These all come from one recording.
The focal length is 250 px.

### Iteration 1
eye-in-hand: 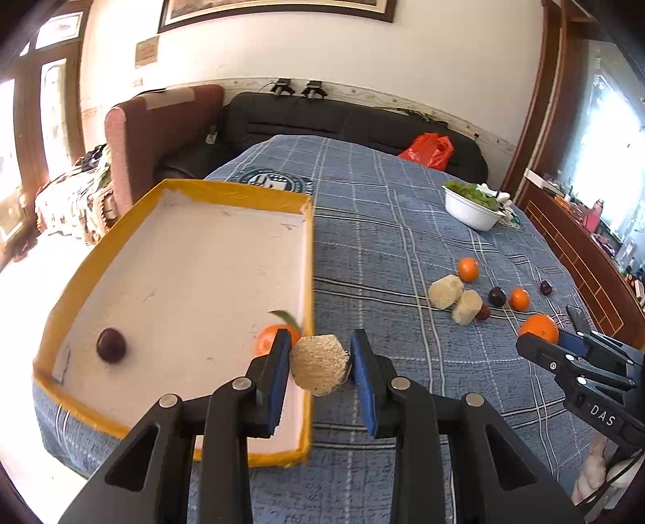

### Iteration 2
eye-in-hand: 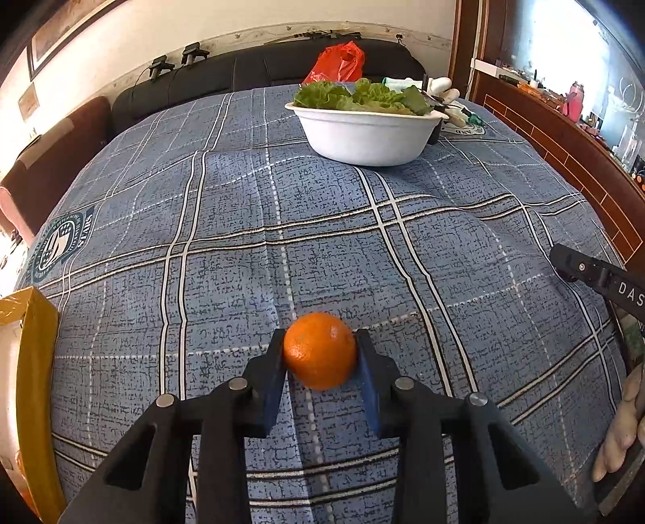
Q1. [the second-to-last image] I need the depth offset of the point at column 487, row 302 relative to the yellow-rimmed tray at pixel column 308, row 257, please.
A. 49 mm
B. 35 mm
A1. A.

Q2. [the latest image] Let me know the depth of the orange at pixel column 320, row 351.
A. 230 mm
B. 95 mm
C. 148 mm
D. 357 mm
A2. B.

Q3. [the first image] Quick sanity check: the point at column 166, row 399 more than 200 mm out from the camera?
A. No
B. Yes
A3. A.

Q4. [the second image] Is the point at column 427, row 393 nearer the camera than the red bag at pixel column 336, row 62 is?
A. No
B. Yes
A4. B.

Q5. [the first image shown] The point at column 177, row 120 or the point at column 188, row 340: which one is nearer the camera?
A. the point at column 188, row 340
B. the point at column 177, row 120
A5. A.

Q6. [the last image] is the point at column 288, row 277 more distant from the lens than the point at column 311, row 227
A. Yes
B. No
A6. B.

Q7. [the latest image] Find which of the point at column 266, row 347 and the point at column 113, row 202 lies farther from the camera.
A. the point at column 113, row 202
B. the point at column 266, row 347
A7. A.

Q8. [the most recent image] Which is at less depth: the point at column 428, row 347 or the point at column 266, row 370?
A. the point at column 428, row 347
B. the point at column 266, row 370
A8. B.

